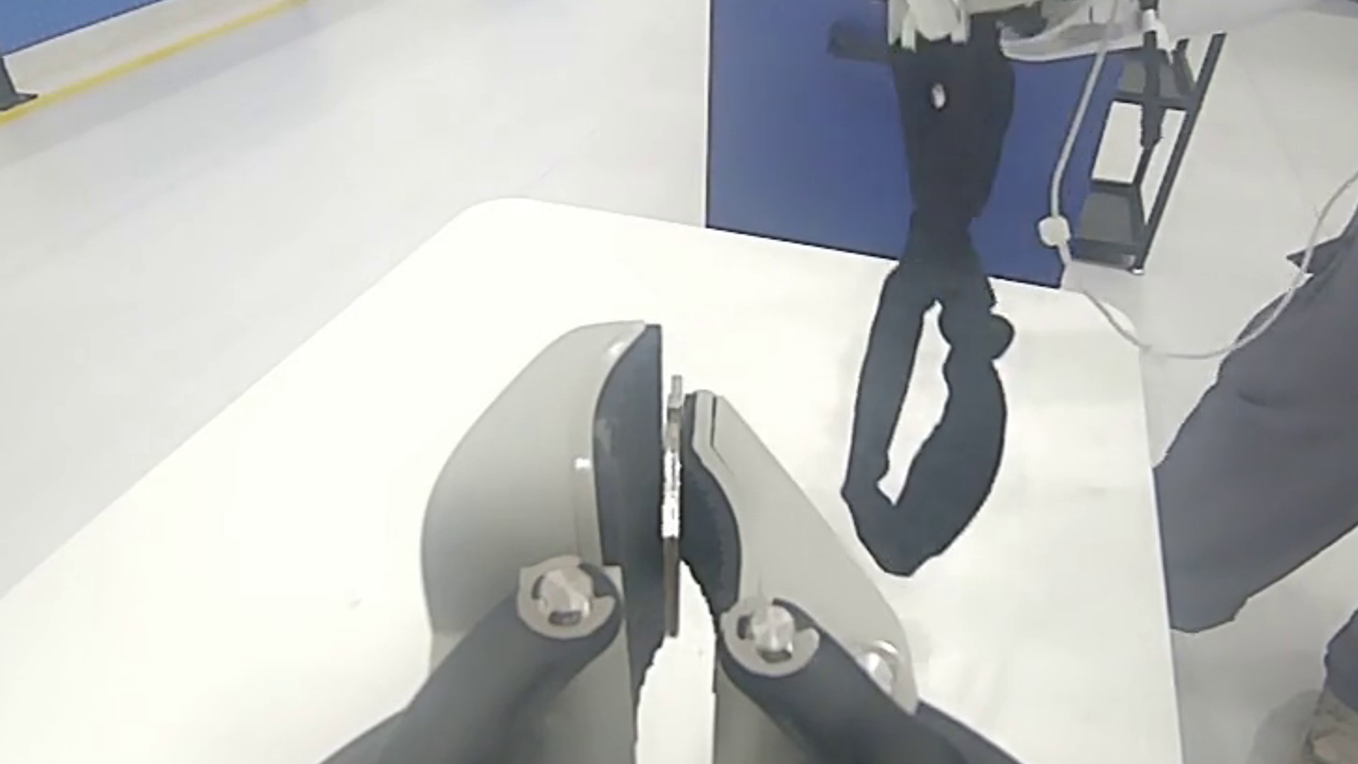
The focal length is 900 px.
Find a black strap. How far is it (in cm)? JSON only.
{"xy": [948, 87], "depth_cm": 30.0}
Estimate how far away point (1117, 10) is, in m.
0.360
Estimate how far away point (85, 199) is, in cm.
229.0
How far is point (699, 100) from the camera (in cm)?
285.2
